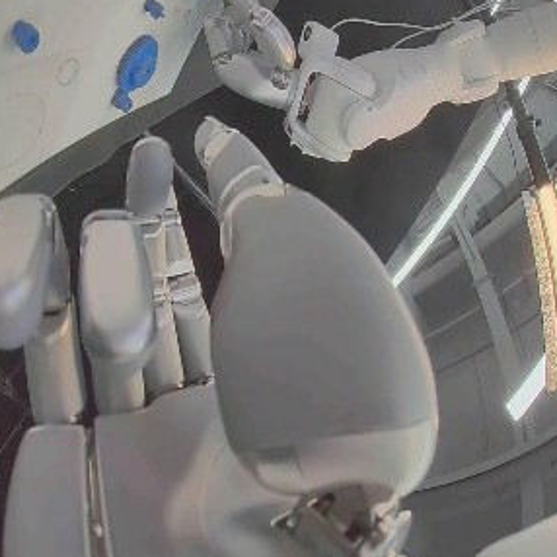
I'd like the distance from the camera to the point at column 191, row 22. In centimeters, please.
28.4 centimeters
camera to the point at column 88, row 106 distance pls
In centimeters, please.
20.8 centimeters
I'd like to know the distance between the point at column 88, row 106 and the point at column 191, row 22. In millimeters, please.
186 millimeters
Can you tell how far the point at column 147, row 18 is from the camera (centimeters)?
19.5 centimeters
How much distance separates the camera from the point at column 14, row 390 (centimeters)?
48.7 centimeters
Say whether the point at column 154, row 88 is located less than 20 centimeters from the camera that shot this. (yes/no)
no
